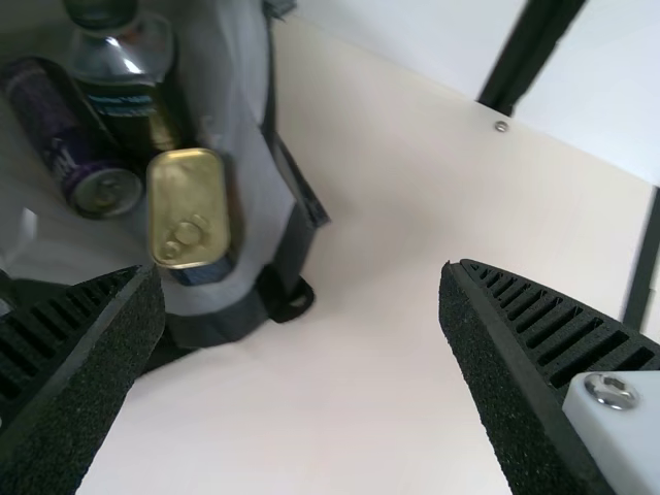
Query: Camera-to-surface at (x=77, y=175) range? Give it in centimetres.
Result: 29.1 centimeters
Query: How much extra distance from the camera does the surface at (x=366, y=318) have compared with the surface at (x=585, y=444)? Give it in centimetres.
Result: 26.2 centimeters
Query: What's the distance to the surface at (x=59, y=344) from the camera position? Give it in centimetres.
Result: 7.7 centimeters
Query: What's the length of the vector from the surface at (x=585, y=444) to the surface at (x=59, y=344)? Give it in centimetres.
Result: 9.2 centimeters
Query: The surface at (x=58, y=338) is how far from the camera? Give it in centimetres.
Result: 8.1 centimeters
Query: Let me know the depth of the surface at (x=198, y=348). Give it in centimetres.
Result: 27.9 centimeters
